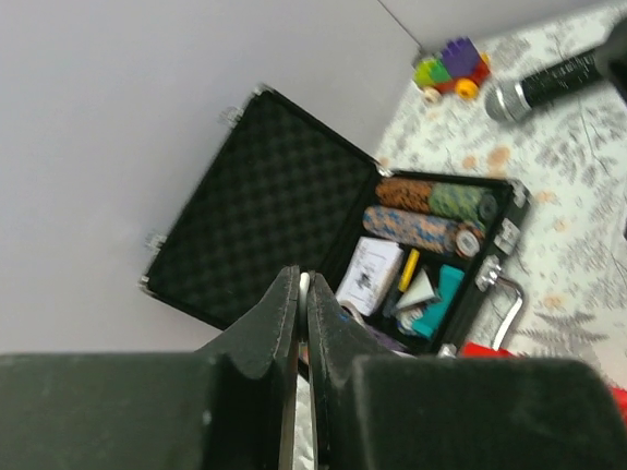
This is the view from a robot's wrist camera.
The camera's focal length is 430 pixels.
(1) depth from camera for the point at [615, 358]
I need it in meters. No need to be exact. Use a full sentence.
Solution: The point at [615, 358] sits 0.33 m from the camera.
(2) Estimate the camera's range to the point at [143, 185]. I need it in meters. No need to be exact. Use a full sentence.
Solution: The point at [143, 185] is at a depth of 0.53 m.
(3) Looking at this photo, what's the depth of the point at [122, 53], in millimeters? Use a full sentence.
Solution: From the lens, the point at [122, 53] is about 501 mm away.
